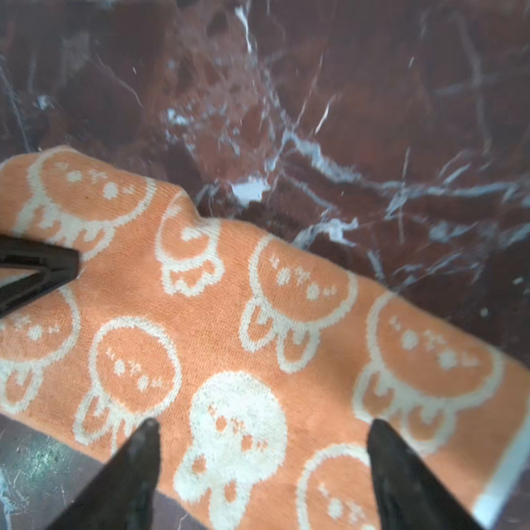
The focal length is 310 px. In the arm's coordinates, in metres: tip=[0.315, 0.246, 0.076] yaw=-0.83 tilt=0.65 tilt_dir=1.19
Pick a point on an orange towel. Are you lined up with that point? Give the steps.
Orange towel: pixel (205, 329)
Spot straight below the gripper: (289, 388)
Gap right in the picture ≈ -0.041 m
Gap up in the picture ≈ 0.023 m
Picture right, in the arm's axes = (cos(yaw), sin(yaw)) = (cos(-0.83), sin(-0.83)) = (0.675, -0.738)
Picture up, in the arm's axes = (-sin(yaw), cos(yaw)) = (0.738, 0.675)
Move = gap right × picture right + gap up × picture up = -0.041 × (0.675, -0.738) + 0.023 × (0.738, 0.675) = (-0.011, 0.046) m
Target = tip + move = (0.315, 0.246) + (-0.011, 0.046) = (0.304, 0.292) m
Distance to move = √((-0.011)² + 0.046²) = 0.047 m
Lined up (within 0.02 m)? 0.047 ≥ 0.02, so no
